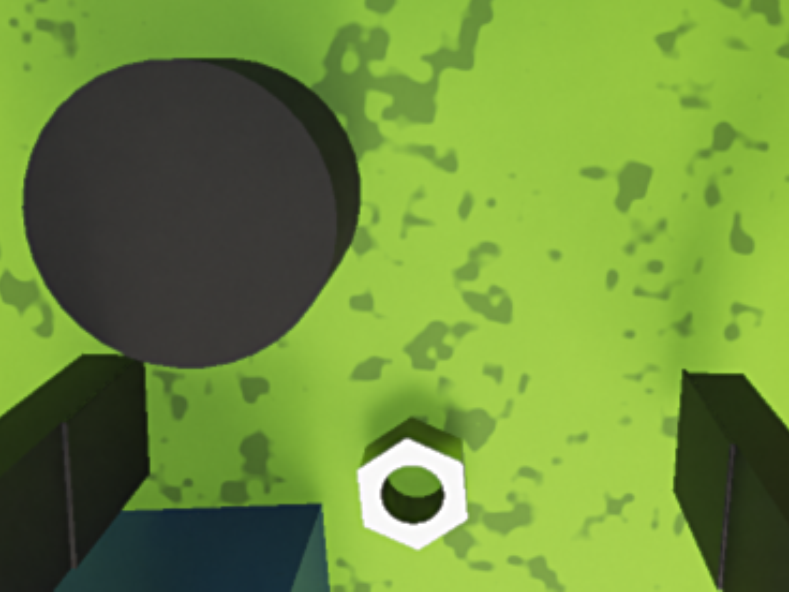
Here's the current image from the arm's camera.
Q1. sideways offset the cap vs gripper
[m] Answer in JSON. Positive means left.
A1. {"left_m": 0.033}

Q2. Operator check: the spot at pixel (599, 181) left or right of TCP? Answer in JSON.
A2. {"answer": "right"}

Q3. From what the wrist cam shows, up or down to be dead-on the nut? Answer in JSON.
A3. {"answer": "down"}

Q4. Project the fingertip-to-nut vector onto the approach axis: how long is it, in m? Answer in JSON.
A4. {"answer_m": 0.011}

